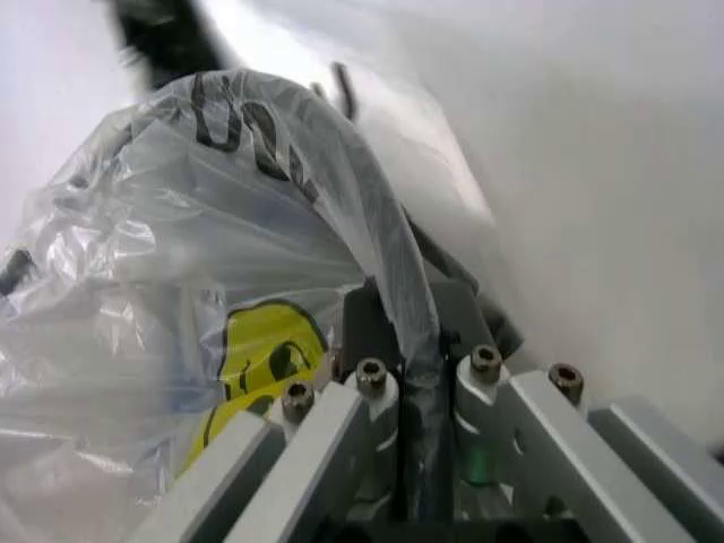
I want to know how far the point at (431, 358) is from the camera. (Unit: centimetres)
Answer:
It's roughly 10.1 centimetres from the lens.
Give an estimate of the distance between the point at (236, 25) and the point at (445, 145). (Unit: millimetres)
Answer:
About 153 millimetres, straight-line.
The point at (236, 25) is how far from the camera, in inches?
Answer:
The depth is 9.7 inches.
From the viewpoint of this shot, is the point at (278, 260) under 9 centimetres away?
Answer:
No
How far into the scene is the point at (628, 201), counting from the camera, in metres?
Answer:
About 0.301 metres from the camera.
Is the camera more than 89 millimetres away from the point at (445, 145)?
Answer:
Yes
